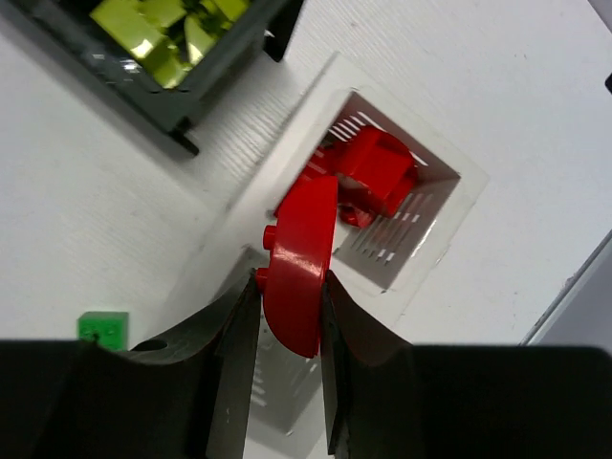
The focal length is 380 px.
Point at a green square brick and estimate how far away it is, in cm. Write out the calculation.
Location: (102, 325)
Edges: (77, 331), (127, 331)
Size in the image = 127 − 77 = 50 px
Real size ≈ 3.5 cm
Distance = focal length × real size / size in the image = 380 × 3.5 / 50 = 26.6 cm
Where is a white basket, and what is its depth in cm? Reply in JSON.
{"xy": [381, 262], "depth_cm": 22.2}
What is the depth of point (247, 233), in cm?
18.1
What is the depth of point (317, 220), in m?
0.13
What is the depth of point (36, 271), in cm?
28.4
